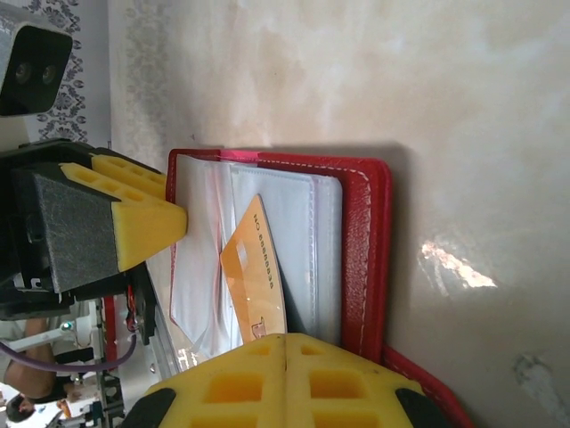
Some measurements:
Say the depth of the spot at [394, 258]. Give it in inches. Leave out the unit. 3.0
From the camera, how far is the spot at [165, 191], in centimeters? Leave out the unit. 19.9
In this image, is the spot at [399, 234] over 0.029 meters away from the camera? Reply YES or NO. YES.
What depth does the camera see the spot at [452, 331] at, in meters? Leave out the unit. 0.064
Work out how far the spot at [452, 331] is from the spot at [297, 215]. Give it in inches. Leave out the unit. 1.8
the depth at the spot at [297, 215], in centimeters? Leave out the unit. 9.4
